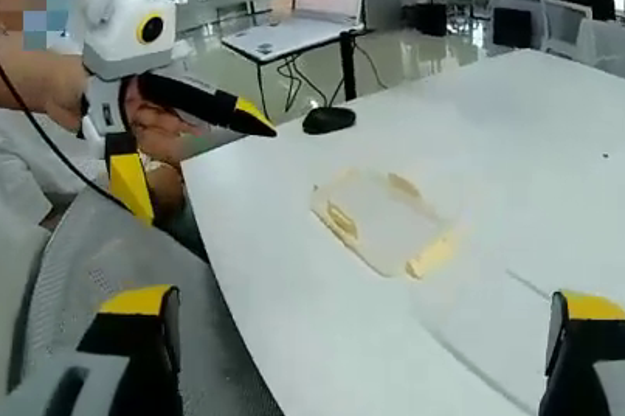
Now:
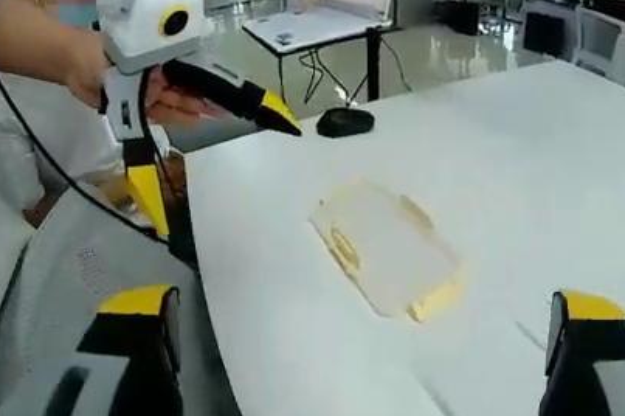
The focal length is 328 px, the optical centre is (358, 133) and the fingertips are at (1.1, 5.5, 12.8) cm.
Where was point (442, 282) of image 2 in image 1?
[435, 242]
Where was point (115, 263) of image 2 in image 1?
[134, 259]
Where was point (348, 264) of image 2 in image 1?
[346, 235]
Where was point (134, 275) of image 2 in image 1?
[152, 269]
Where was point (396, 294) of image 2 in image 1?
[394, 256]
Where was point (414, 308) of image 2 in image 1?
[412, 264]
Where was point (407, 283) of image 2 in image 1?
[403, 247]
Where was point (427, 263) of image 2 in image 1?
[420, 230]
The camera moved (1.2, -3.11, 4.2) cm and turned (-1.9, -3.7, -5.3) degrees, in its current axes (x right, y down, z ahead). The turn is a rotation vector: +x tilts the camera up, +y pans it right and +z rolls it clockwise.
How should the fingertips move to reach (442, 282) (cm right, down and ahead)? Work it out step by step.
Match in image 1: (435, 242)
Lens distortion: too large to triangulate
Depth by eye ≈ 30.2 cm
Right of the camera ≈ 8.6 cm
Down from the camera ≈ 15.2 cm
From the fingertips = (right, down, depth) - fingertips = (8.6, 15.2, 30.2) - (1.1, 5.5, 12.8) = (7.5, 9.7, 17.4) cm
Between the fingers? no
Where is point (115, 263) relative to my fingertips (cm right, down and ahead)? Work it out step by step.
Match in image 1: (134, 259)
Lens distortion: too large to triangulate
Depth by eye ≈ 20.4 cm
Right of the camera ≈ -20.4 cm
Down from the camera ≈ 10.9 cm
From the fingertips = (right, down, depth) - fingertips = (-20.4, 10.9, 20.4) - (1.1, 5.5, 12.8) = (-21.5, 5.4, 7.6) cm
Between the fingers? no
